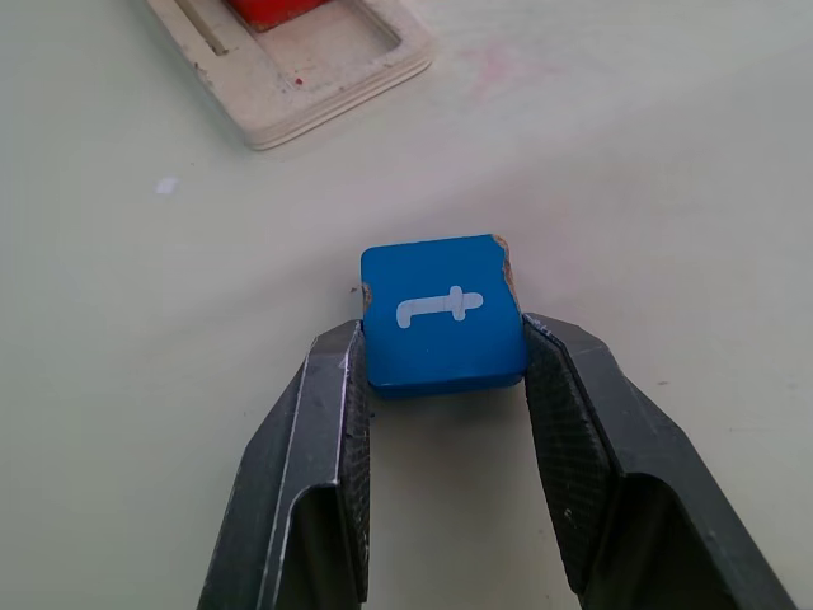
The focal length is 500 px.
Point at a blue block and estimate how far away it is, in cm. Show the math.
Pixel: (441, 310)
Endpoints: (364, 324), (519, 308)
Size in pixels = √((519 − 364)² + (324 − 308)²) = 156 px
True size ≈ 3.0 cm
Distance = focal length × true size / size in pixels = 500 × 3.0 / 156 = 9.6 cm
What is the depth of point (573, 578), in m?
0.069
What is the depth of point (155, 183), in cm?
13.1
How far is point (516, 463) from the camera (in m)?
0.096
